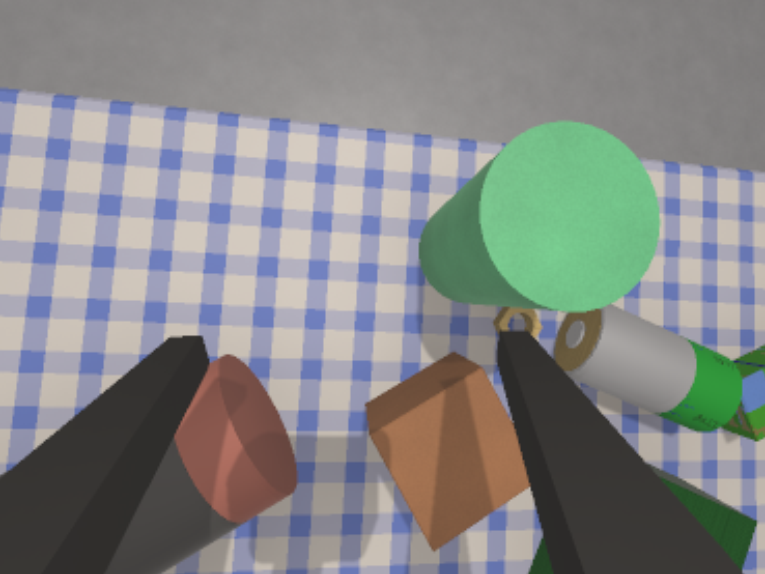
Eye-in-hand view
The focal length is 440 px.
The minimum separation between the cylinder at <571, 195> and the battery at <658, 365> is 26 mm.
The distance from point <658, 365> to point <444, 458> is 85 mm.
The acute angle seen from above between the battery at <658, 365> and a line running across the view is 23 deg.
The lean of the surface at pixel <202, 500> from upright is 72 deg.
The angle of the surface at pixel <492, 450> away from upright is 90 deg.
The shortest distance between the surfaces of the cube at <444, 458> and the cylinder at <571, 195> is 20 mm.
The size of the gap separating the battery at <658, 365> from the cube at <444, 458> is 31 mm.
